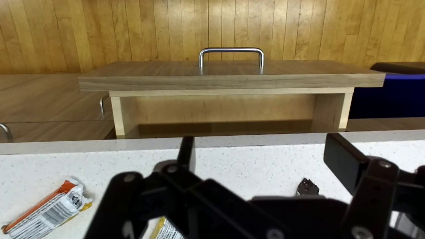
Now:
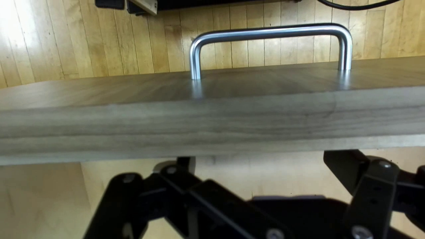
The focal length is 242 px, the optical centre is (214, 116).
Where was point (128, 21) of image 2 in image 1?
out of view
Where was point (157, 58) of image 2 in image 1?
[144, 9]
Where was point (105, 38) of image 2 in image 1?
out of view
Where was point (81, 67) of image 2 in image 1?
[74, 12]
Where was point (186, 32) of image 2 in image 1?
out of view
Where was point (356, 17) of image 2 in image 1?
out of view
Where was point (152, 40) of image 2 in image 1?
out of view
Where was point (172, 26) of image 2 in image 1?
out of view
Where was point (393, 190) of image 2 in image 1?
on the gripper
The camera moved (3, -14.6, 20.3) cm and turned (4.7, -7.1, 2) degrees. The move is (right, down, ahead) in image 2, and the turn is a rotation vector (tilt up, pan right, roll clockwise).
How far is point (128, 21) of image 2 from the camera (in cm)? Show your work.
In image 1: out of view, so can't triangulate
Depth by eye ~ 86.0 cm
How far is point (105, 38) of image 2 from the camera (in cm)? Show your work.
In image 1: out of view, so can't triangulate
Depth by eye ~ 87.8 cm
